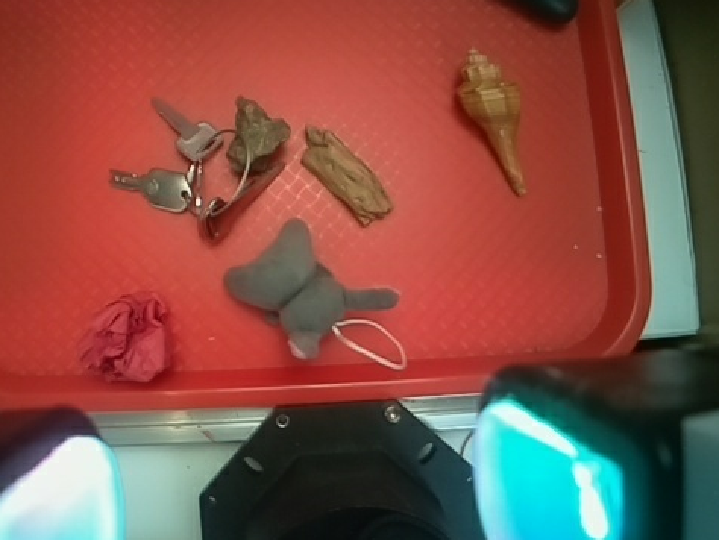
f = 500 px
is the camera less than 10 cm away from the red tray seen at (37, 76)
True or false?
false
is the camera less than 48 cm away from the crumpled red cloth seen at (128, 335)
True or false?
true
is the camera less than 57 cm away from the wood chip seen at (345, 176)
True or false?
true
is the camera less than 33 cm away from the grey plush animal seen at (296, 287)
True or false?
true
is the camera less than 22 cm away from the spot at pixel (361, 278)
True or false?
false
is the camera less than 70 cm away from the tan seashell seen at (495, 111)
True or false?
true
